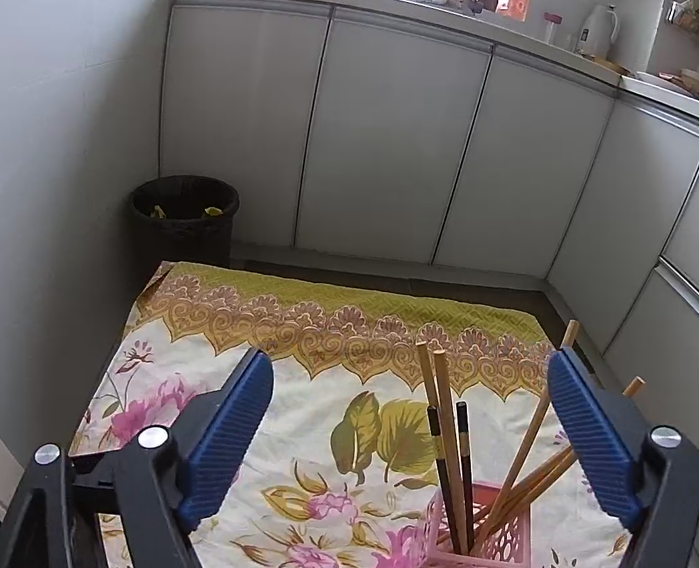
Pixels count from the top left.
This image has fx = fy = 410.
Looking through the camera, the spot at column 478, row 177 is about 1039 millimeters away.
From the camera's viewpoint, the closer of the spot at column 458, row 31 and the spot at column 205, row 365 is the spot at column 205, row 365.
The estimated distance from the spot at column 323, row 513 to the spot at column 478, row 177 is 933 millimeters.
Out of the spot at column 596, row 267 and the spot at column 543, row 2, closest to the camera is the spot at column 596, row 267.
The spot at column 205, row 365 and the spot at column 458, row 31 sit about 880 millimeters from each other.
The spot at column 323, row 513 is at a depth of 347 millimeters.
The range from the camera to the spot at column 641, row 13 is 985 millimeters.
